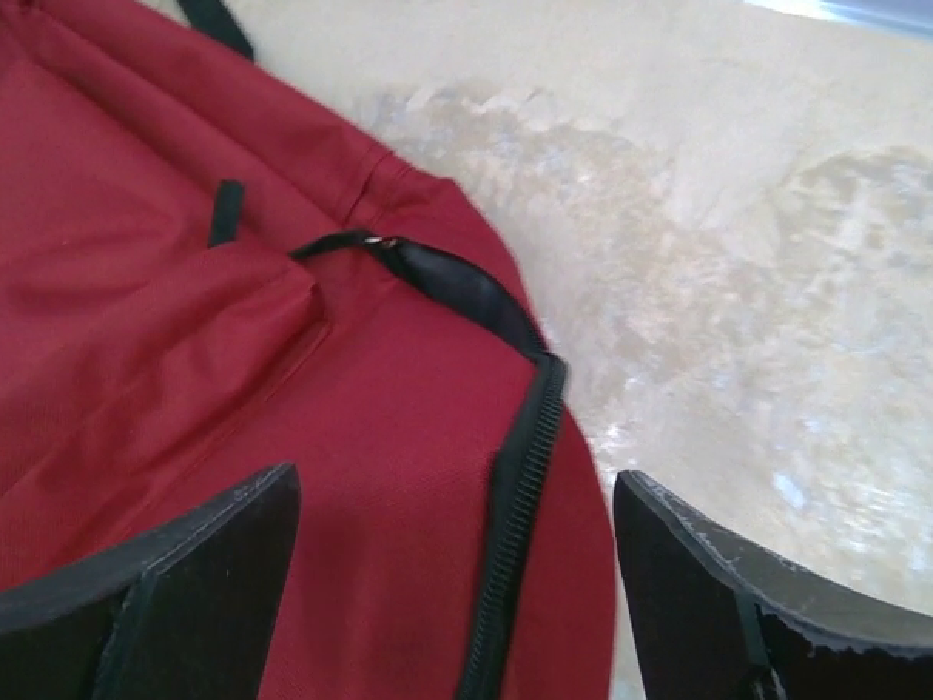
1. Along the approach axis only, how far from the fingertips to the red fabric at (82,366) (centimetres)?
about 8.0 centimetres
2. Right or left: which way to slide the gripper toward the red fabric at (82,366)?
left
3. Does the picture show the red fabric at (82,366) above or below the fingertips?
above
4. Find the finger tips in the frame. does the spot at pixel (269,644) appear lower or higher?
lower
